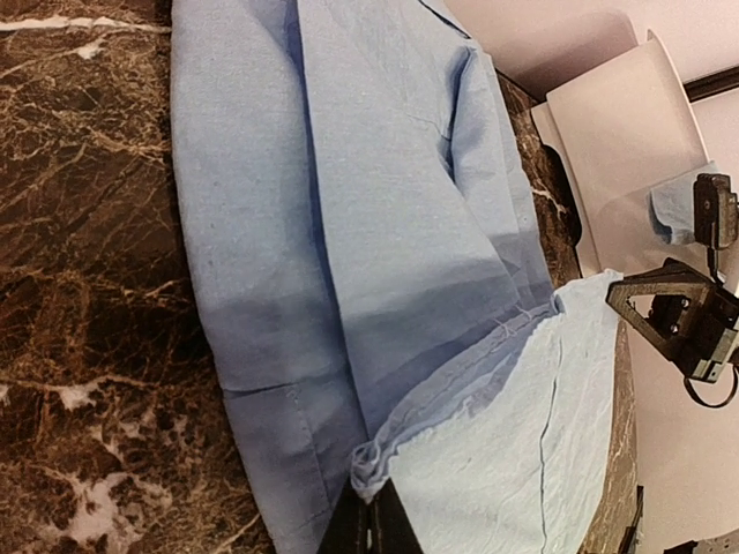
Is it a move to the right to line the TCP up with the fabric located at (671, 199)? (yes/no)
Yes.
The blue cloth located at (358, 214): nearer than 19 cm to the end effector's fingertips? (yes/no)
Yes.
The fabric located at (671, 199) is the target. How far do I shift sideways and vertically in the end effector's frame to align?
27.7 cm right, 4.1 cm up.
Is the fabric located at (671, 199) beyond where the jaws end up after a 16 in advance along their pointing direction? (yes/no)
No.
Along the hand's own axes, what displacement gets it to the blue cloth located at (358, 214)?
0.3 cm left, 5.2 cm up, 7.1 cm forward.
